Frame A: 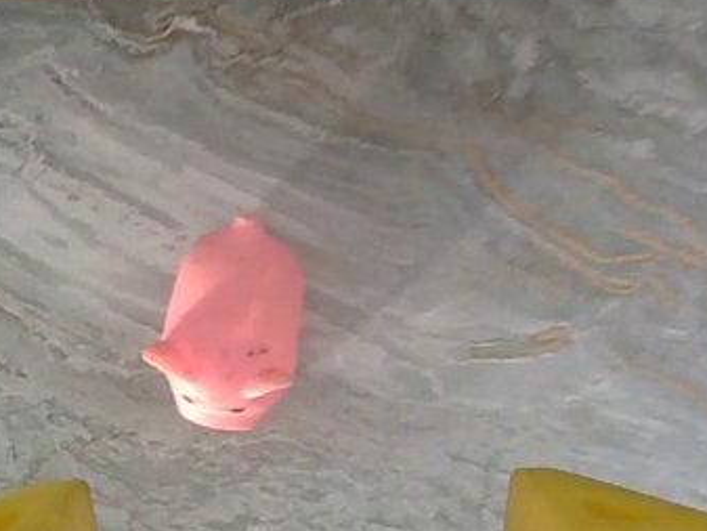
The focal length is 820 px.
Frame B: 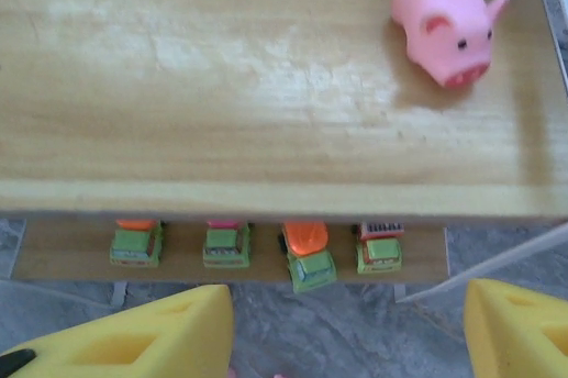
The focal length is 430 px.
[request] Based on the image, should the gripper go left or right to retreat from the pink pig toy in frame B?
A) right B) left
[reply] B)
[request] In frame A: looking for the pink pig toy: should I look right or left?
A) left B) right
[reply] A)
